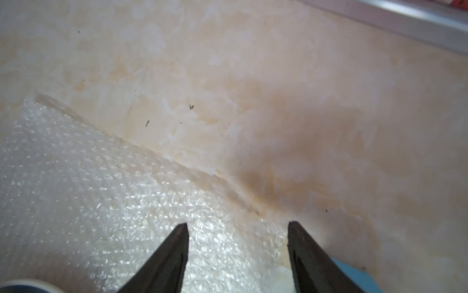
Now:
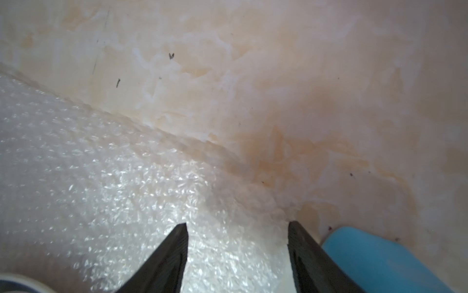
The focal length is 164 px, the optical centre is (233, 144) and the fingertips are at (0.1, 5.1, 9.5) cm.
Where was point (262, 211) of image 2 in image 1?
[255, 237]
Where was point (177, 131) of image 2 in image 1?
[190, 165]
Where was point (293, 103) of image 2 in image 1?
[282, 150]
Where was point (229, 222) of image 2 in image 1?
[227, 244]
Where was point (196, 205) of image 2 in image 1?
[201, 228]
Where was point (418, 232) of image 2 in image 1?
[380, 263]
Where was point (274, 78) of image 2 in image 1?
[268, 131]
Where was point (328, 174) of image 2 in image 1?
[309, 209]
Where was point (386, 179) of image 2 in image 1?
[353, 216]
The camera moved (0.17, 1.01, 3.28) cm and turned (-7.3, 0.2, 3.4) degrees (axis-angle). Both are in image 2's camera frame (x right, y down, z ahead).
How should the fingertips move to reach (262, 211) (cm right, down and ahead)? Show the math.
Same point in image 1: (255, 237)
Lens distortion: small
Without the rotation = (255, 237) rotated by (7.3, -0.2, -3.4) degrees = (258, 210)
Shift in x = 258 - 262 = -4 px, too small to triangulate
Depth by eye ≈ 11.2 cm
Right of the camera ≈ 2.0 cm
Down from the camera ≈ 4.3 cm
From the fingertips = (right, down, depth) - fingertips = (2.0, 4.3, 11.2) - (0.1, 5.1, 9.5) = (1.9, -0.8, 1.7) cm
Between the fingers? no
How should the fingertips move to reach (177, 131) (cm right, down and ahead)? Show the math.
Same point in image 1: (190, 165)
Lens distortion: small, but non-square pixels can throw off triangulation
Depth by eye ≈ 12.2 cm
Right of the camera = (x - centre x) × depth / focal length = (177 - 233) × 12.2 / 164 = -4.2 cm
Down from the camera = (y - centre y) × depth / focal length = (131 - 144) × 12.2 / 164 = -1.0 cm
From the fingertips = (right, down, depth) - fingertips = (-4.2, -1.0, 12.2) - (0.1, 5.1, 9.5) = (-4.3, -6.1, 2.7) cm
Between the fingers? no
